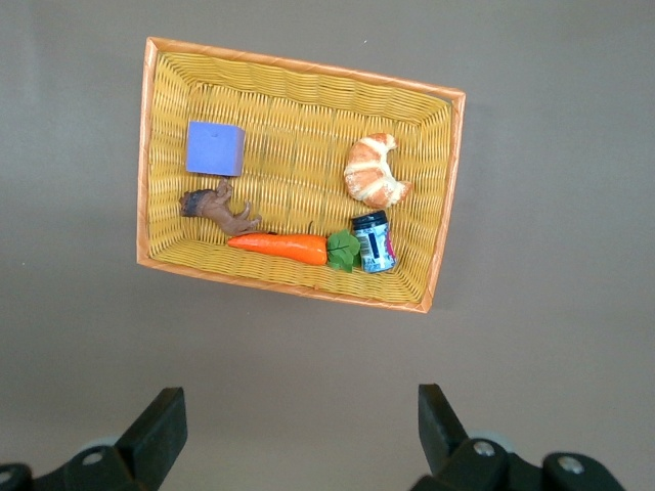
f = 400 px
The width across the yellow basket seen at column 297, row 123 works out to 40cm.
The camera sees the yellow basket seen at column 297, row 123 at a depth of 55cm.
